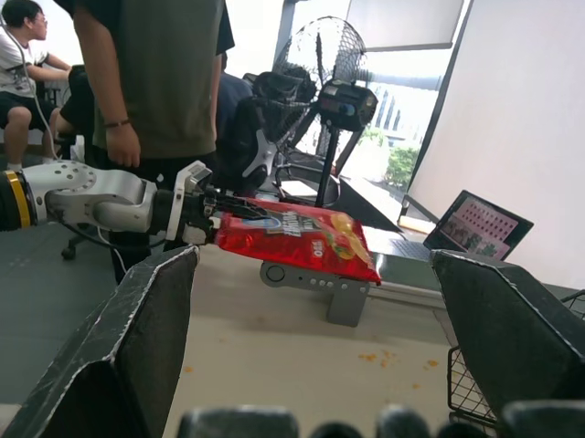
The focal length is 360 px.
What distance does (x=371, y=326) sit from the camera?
48.6 cm

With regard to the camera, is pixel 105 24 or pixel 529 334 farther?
pixel 105 24

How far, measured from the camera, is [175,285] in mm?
83

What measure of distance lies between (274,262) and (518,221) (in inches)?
29.39

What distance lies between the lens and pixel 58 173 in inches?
14.63

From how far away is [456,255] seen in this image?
9.1 cm

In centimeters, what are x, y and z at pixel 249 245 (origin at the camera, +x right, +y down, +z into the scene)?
(-4.6, 3.1, 41.7)

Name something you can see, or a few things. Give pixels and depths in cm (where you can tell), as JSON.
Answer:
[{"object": "standing fan", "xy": [334, 73]}, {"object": "laptop", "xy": [480, 224], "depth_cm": 100.6}, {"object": "dark shirt", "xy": [151, 81], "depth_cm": 92.4}]

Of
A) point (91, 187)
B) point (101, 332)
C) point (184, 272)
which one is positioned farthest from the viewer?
point (91, 187)

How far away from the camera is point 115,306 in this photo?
0.067m

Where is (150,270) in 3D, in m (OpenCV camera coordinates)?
(-0.030, 0.011, 0.077)

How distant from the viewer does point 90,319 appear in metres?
0.065

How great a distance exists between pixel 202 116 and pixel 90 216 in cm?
69.5

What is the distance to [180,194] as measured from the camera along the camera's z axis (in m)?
0.402

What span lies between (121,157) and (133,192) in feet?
1.897

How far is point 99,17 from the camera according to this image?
2.776 ft

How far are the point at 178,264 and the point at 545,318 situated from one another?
0.077 m

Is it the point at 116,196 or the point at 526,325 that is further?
the point at 116,196
